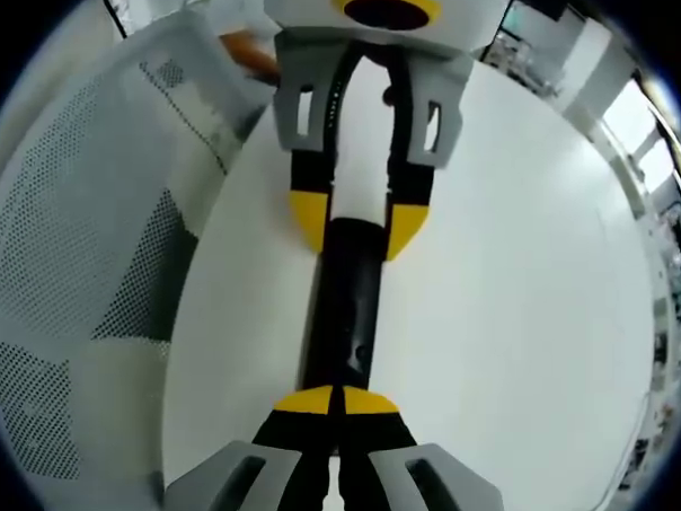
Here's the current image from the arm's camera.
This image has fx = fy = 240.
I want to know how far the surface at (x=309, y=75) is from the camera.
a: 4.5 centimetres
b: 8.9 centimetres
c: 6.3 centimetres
b

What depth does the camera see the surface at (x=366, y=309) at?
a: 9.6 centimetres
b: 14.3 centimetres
b

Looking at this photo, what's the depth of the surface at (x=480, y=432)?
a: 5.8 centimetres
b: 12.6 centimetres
b

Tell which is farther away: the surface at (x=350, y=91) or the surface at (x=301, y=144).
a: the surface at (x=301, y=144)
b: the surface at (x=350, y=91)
b

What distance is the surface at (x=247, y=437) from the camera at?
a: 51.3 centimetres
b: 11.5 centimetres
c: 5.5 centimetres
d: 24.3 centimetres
b

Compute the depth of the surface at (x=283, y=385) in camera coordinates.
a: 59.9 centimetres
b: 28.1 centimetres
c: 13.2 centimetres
c

